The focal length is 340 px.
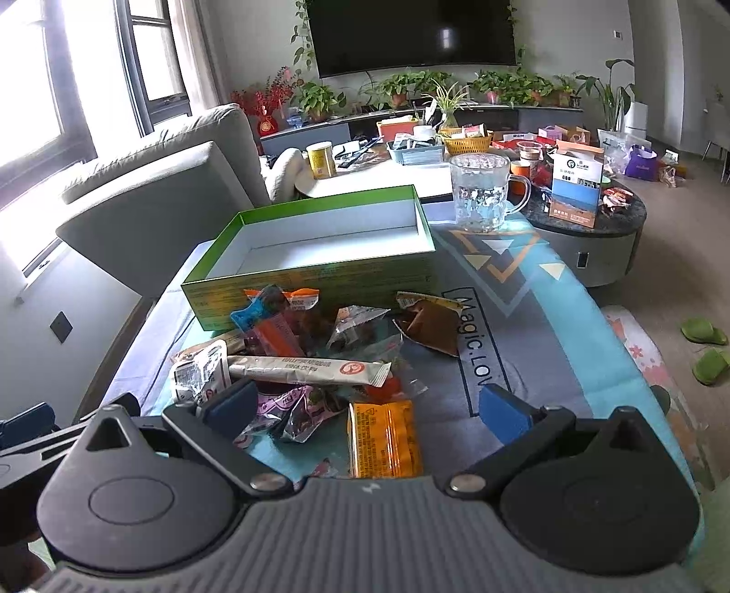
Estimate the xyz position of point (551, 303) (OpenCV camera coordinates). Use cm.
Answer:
(19.8, 0.0, 33.0)

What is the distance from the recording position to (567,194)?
778mm

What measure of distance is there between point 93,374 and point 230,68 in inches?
93.80

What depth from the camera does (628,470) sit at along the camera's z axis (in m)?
0.047

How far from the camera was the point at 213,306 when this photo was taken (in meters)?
0.348

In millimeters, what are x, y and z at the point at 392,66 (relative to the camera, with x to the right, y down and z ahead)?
(182, -1820, 2144)

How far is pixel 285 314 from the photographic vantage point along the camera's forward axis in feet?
0.961

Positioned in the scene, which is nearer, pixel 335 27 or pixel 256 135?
pixel 335 27

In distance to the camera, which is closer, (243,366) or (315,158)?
(243,366)

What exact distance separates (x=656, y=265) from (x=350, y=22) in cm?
252.6

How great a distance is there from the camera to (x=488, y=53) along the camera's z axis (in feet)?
6.699

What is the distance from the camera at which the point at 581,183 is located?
0.730 m

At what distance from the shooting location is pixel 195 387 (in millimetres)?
274

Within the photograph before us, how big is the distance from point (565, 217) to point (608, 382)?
0.743 meters

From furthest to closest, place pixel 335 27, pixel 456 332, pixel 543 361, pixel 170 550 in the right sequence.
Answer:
pixel 335 27 → pixel 456 332 → pixel 543 361 → pixel 170 550

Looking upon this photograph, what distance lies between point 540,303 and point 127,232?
903mm

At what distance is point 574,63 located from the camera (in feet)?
6.568

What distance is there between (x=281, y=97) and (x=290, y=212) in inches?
89.63

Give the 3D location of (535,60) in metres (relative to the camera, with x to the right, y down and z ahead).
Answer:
(1.401, -2.041, 2.042)

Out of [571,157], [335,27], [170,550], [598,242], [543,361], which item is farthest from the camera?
[335,27]

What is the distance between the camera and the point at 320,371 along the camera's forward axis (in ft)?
0.837

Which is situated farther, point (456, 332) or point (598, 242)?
point (598, 242)

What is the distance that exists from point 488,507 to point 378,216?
478 mm
